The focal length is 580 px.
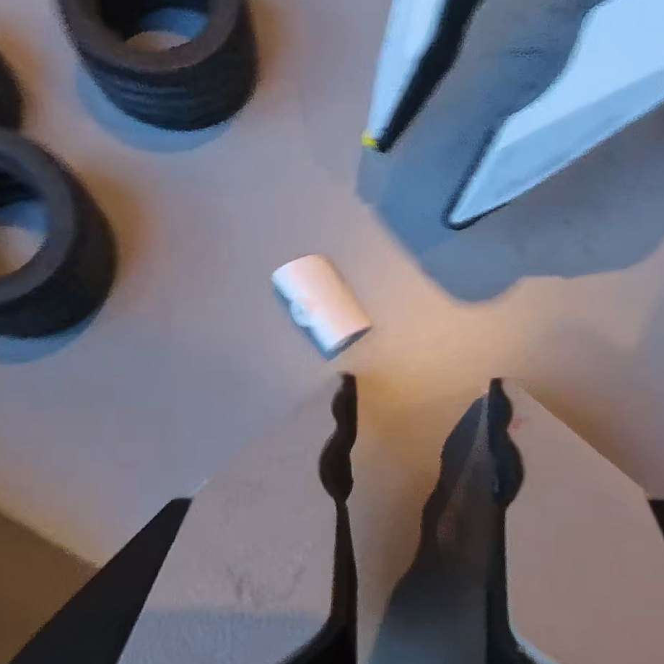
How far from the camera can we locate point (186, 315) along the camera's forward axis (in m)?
0.16

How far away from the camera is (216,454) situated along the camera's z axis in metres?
0.15

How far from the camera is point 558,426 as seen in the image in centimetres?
10.4

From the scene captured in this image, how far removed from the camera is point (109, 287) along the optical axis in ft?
0.53

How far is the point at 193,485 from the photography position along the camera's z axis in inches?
5.87

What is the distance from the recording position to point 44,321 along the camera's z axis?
151 mm
